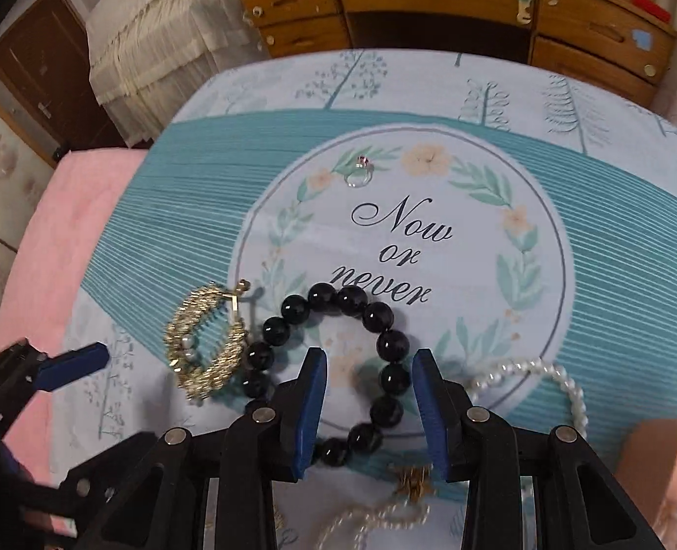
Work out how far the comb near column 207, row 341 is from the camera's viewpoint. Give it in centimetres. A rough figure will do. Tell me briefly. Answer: The distance from the camera to the comb near column 207, row 341 is 18 centimeters.
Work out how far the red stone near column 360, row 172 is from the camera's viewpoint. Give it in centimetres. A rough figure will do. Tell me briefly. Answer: The distance from the camera to the red stone near column 360, row 172 is 19 centimeters.
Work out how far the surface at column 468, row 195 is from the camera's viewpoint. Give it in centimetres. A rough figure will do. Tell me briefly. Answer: The distance from the camera to the surface at column 468, row 195 is 16 centimeters.
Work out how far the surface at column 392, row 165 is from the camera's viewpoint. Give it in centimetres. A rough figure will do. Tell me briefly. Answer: The distance from the camera to the surface at column 392, row 165 is 19 centimeters.
